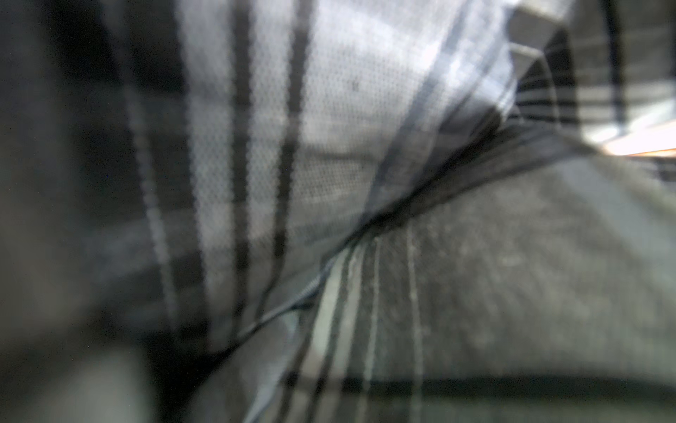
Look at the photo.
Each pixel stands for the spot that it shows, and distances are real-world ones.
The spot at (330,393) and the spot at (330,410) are 0.5 cm apart.
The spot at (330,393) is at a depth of 6.6 cm.
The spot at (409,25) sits 5.4 cm from the camera.
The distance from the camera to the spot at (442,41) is 5.9 cm.
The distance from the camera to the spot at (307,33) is 5.2 cm.
